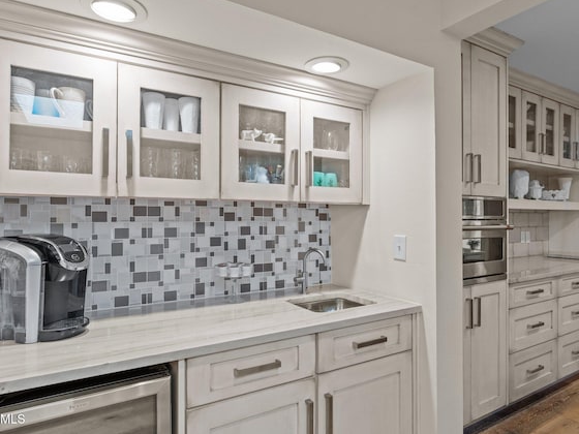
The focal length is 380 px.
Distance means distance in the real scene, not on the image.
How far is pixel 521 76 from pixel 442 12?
4.98 ft

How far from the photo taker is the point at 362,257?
87.2 inches

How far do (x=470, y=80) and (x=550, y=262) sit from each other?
6.56ft

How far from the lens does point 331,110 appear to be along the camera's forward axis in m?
2.03

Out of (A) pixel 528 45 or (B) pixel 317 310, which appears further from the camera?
(A) pixel 528 45

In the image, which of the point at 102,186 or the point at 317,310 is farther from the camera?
the point at 317,310

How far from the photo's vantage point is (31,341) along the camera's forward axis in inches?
48.7

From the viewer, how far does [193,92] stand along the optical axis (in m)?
1.62

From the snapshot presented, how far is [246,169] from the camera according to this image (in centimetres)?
178

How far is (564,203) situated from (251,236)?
3104mm

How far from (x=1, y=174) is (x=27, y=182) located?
76mm

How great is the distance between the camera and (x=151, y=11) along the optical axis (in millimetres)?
1331

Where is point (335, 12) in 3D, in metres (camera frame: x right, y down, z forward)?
(0.18, -0.82, 1.55)

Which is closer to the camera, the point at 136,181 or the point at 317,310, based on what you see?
the point at 136,181

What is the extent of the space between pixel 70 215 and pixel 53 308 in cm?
48

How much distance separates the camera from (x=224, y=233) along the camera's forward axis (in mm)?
2020

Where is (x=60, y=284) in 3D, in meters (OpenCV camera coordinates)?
(-0.79, 0.23, 1.30)

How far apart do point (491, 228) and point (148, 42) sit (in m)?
2.22

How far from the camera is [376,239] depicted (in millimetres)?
2124

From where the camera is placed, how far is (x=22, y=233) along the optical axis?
153cm

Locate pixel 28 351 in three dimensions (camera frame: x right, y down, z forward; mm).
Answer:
(-814, 421, 1170)

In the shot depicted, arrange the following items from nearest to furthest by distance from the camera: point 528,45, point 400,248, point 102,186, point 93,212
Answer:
point 102,186
point 93,212
point 400,248
point 528,45

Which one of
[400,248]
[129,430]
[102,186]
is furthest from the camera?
[400,248]
